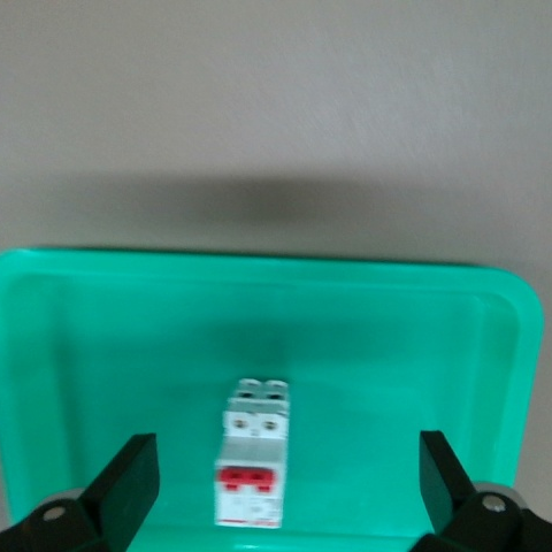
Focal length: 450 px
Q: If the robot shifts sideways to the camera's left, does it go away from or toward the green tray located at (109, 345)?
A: Toward
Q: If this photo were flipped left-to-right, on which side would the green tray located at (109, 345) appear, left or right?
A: Right
